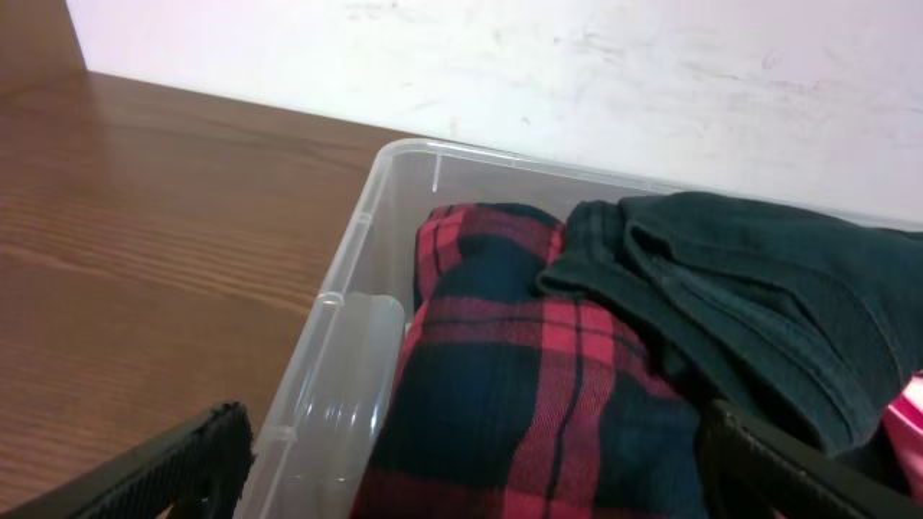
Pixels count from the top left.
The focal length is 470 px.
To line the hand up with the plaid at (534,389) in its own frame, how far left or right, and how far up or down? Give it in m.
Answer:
right by 0.024 meters, then down by 0.034 meters
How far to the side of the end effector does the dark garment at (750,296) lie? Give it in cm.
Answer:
right by 10.2 centimeters
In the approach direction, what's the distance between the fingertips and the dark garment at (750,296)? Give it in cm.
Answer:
7.2 centimeters
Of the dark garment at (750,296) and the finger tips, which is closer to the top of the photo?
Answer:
the dark garment at (750,296)
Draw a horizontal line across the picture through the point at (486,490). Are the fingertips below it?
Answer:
no
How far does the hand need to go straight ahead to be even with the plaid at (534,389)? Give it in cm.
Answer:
4.9 centimeters
